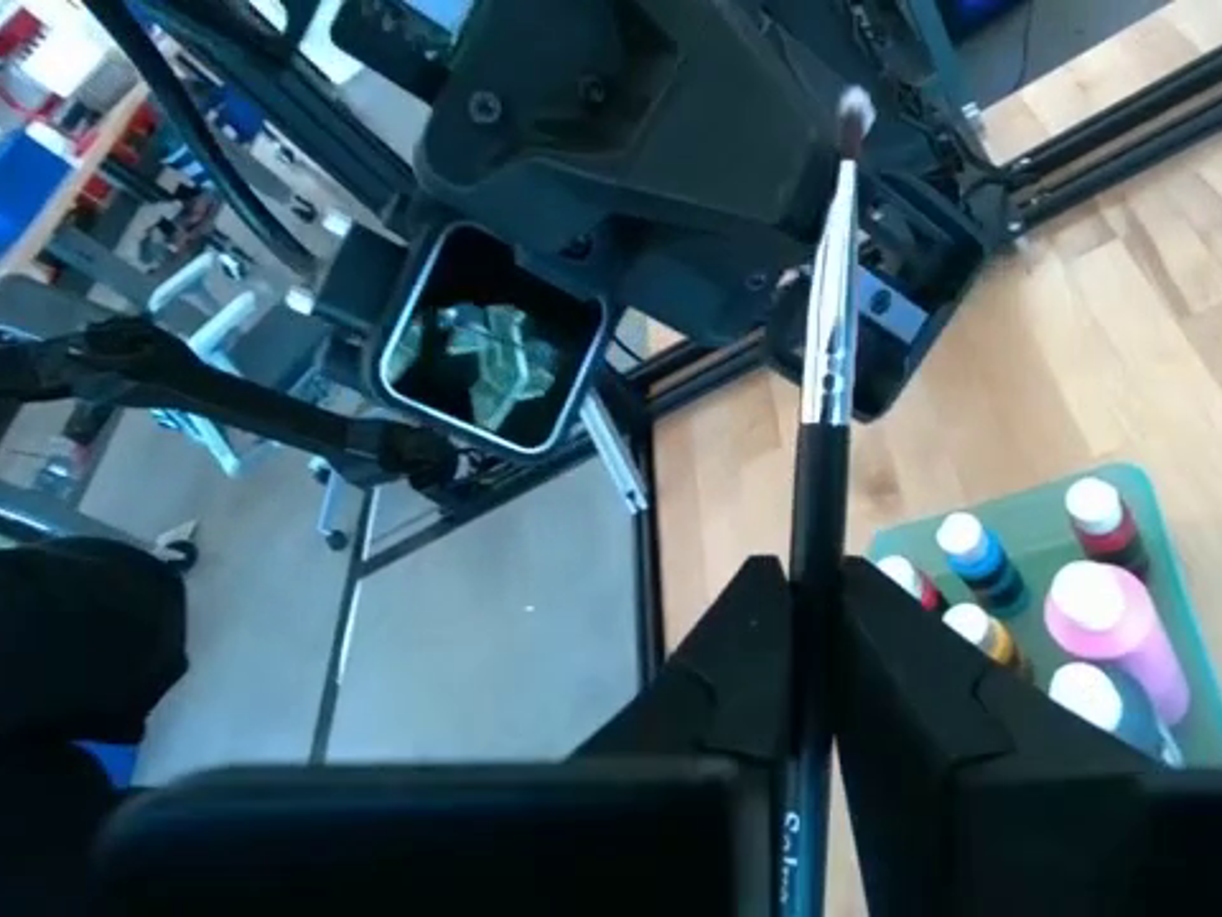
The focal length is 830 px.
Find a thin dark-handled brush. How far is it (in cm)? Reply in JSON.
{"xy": [831, 306], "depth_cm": 10.1}
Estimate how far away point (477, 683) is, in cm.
202.2
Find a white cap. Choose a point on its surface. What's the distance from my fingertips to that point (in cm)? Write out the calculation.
Where the fingertips would meet: pixel (814, 592), depth ≈ 10.9 cm
White cap: pixel (1085, 594), depth ≈ 38.2 cm
Forward = object depth − fingertip depth = 38.2 − 10.9 = 27.3 cm
Right of the fingertips ≈ 15.2 cm
Down from the fingertips ≈ 4.8 cm
Total distance = √(forward² + right² + down²) = √(27.3² + 15.2² + 4.8²) = 31.6 cm
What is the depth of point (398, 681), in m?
2.186
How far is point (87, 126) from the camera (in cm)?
380.2
